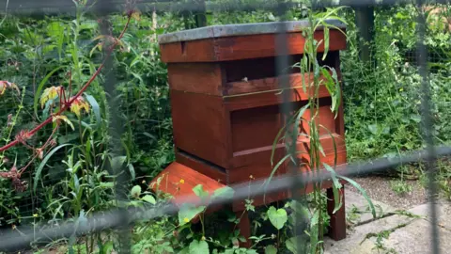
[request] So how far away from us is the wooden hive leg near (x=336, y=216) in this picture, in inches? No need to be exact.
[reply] 100
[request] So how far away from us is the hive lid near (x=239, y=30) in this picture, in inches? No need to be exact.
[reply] 88
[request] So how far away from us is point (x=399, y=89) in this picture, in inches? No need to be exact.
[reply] 149
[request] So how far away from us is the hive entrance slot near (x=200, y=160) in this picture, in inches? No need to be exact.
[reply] 100
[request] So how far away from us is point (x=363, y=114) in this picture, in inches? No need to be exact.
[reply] 144
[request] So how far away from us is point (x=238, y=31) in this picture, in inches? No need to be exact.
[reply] 88
